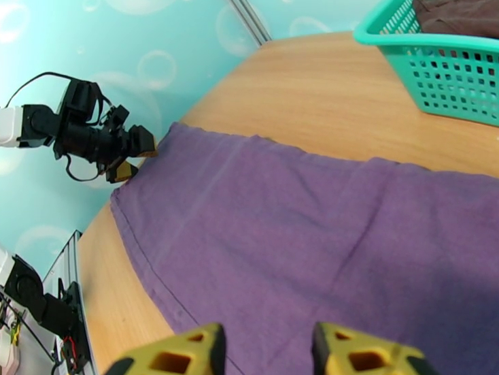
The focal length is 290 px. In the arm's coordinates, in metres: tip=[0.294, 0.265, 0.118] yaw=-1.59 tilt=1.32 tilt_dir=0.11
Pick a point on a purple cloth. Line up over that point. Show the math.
Purple cloth: pixel (266, 239)
Where the gripper would land: (345, 370)
Gap right in the image ≈ -0.057 m
Gap up in the image ≈ 0.130 m
Image right, in the arm's axes = (cos(yaw), sin(yaw)) = (cos(-1.59), sin(-1.59)) = (-0.019, -1.000)
Image up, in the arm's axes = (-sin(yaw), cos(yaw)) = (1.000, -0.019)
Move = gap right × image right + gap up × image up = -0.057 × (-0.019, -1.000) + 0.130 × (1.000, -0.019) = (0.131, 0.055) m
Goal = tip + move = (0.294, 0.265) + (0.131, 0.055) = (0.425, 0.320) m
Distance to move = √(0.131² + 0.055²) = 0.142 m
Already lined up (within 0.02 m)? 0.142 ≥ 0.02, so no
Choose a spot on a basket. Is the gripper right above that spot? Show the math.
Basket: pixel (478, 79)
Where the gripper would land: (345, 370)
Gap right in the image ≈ 0.168 m
Gap up in the image ≈ 0.148 m
Image right, in the arm's axes = (cos(yaw), sin(yaw)) = (cos(-1.59), sin(-1.59)) = (-0.019, -1.000)
Image up, in the arm's axes = (-sin(yaw), cos(yaw)) = (1.000, -0.019)
Move = gap right × image right + gap up × image up = 0.168 × (-0.019, -1.000) + 0.148 × (1.000, -0.019) = (0.145, -0.171) m
Goal = tip + move = (0.294, 0.265) + (0.145, -0.171) = (0.439, 0.094) m
Distance to move = √(0.145² + (-0.171)²) = 0.224 m
Lined up (within 0.02 m)? 0.224 ≥ 0.02, so no
